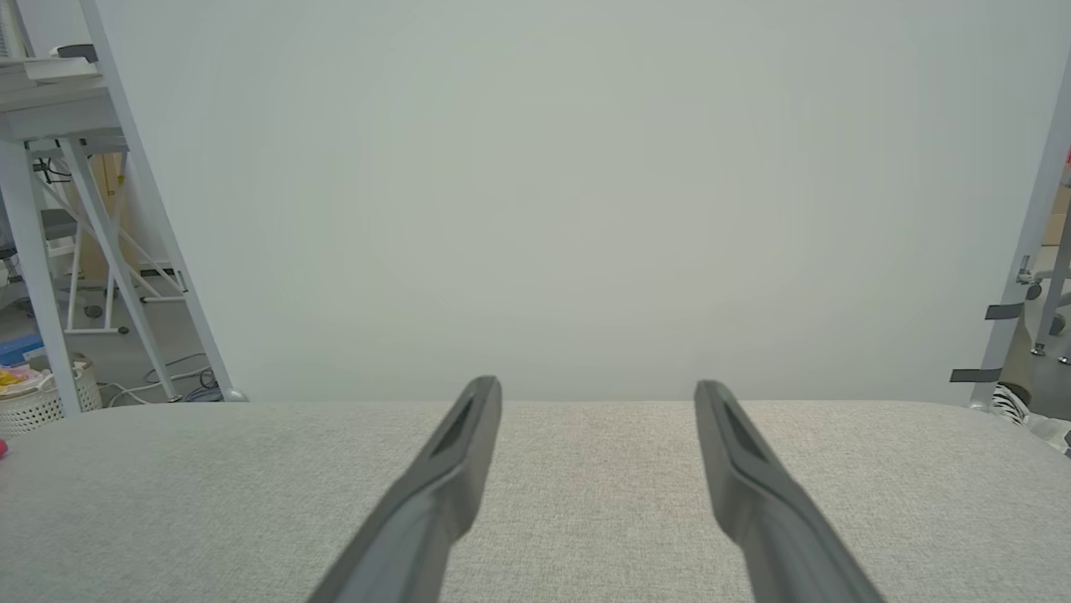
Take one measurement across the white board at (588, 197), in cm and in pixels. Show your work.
Actual span ≈ 117.2 cm
Edges: (160, 197), (1032, 197)
Span in the image = 1032 - 160 = 872 px
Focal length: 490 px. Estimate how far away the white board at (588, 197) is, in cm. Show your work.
Distance from the camera = focal length · actual span / span in the image = 490 · 117.2 / 872 = 65.9 cm
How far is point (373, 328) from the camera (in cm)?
75.1
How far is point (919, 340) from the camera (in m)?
0.650
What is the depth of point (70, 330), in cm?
194.3
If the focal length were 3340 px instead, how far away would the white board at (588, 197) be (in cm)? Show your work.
Distance from the camera = focal length · actual span / span in the image = 3340 · 117.2 / 872 = 448.9 cm
